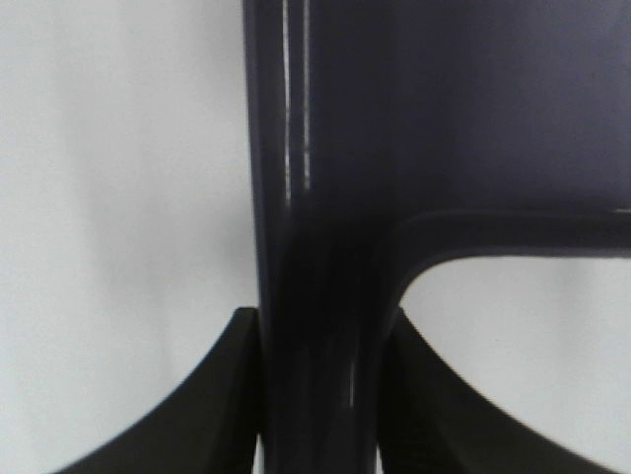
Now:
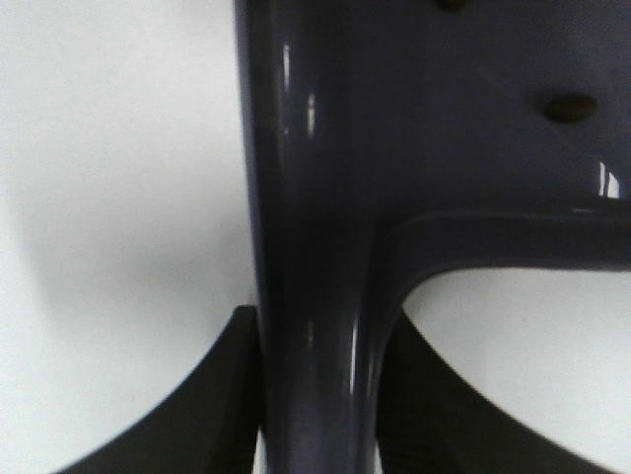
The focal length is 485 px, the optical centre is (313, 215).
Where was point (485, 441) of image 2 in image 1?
on the gripper
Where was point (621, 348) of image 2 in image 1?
[541, 364]
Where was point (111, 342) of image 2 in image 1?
hidden
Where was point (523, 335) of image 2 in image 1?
[478, 357]
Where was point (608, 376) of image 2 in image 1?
[536, 386]
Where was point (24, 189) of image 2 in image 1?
[156, 263]
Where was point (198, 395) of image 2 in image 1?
on the gripper
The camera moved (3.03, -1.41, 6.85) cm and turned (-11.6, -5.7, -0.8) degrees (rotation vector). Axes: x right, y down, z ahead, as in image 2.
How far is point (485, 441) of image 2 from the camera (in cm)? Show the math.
In image 1: it moves with the camera, so can't triangulate
Estimated depth ≈ 6.7 cm
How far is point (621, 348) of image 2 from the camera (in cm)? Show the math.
In image 1: (541, 364)
Lens distortion: small
Corrected for the turn = (541, 364) rotated by (11.6, 5.7, 0.8) degrees = (590, 270)
Parallax in y = 270 - 348 = -78 px
Pixels from centre = 270 - 215 = 55 px
Depth = (focal length × move down - pixels from centre × move ahead) / parallax = (485 × (-1.41) - 55 × 6.85) / (-78) = (-683.85 - 376.75) / (-78) = -1060.6 / (-78) = 13.6 cm
